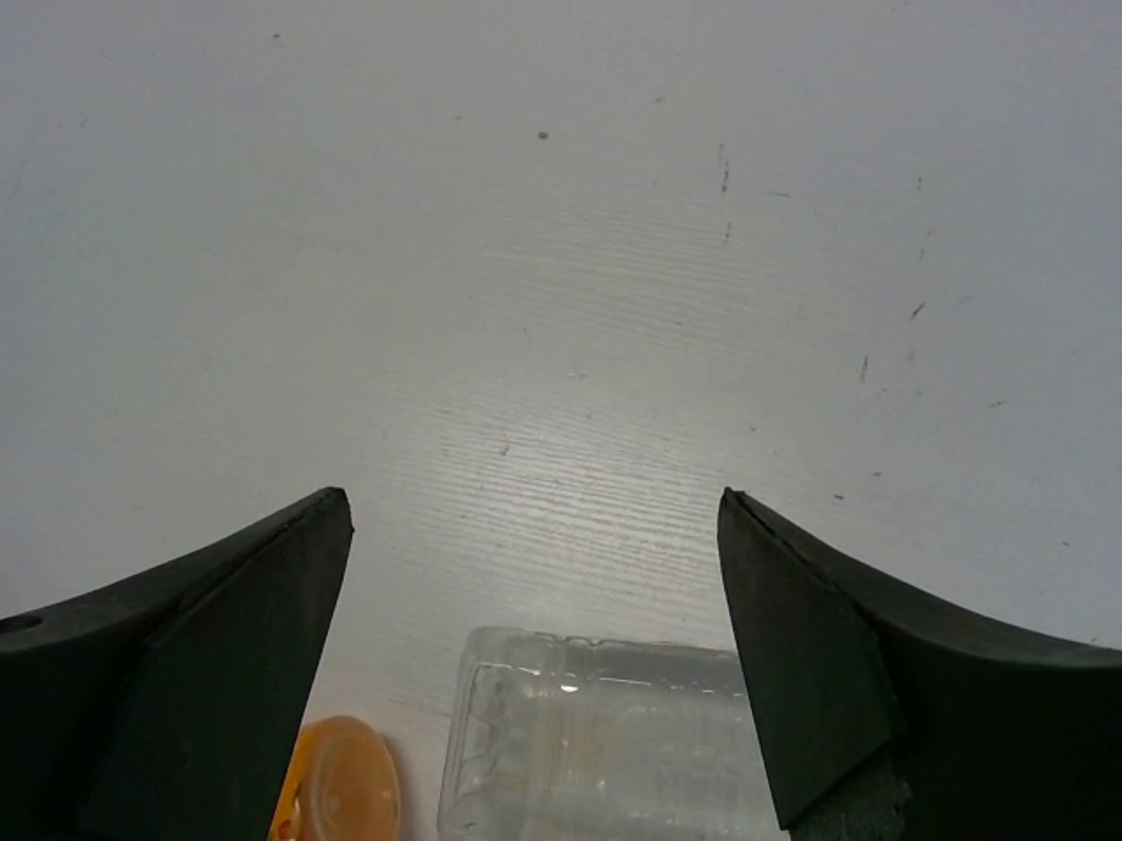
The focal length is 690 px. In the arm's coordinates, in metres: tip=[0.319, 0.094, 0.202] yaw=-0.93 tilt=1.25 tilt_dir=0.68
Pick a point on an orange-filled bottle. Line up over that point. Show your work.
Orange-filled bottle: pixel (340, 792)
Spot straight below the gripper: (592, 605)
Error right in the picture ≈ -0.094 m
Error up in the picture ≈ -0.076 m
Picture right, in the arm's axes = (cos(yaw), sin(yaw)) = (cos(-0.93), sin(-0.93)) = (0.598, -0.802)
Picture up, in the arm's axes = (-sin(yaw), cos(yaw)) = (0.802, 0.598)
Move = error right × picture right + error up × picture up = -0.094 × (0.598, -0.802) + (-0.076) × (0.802, 0.598) = (-0.117, 0.030) m
Goal = tip + move = (0.319, 0.094) + (-0.117, 0.030) = (0.202, 0.124) m
Distance to move = √((-0.117)² + 0.030²) = 0.121 m
Lined up before moving (within 0.02 m)? 0.121 ≥ 0.02, so no
